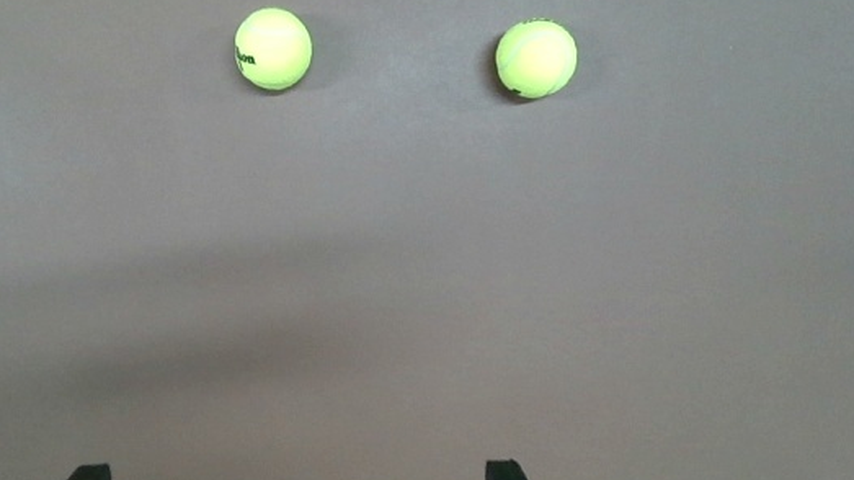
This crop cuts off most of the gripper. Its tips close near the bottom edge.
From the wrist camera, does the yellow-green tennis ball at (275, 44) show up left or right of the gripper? left
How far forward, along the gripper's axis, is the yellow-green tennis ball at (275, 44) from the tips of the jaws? 15.6 in
